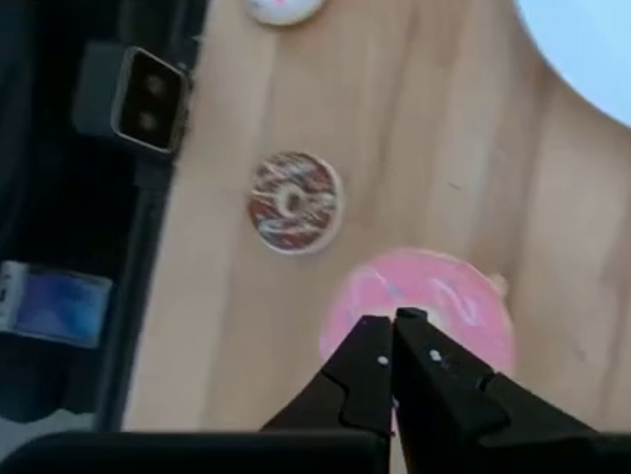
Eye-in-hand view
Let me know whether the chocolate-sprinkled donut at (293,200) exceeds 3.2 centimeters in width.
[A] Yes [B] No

A

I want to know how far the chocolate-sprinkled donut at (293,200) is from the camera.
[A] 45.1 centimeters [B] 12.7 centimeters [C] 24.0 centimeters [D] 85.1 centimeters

C

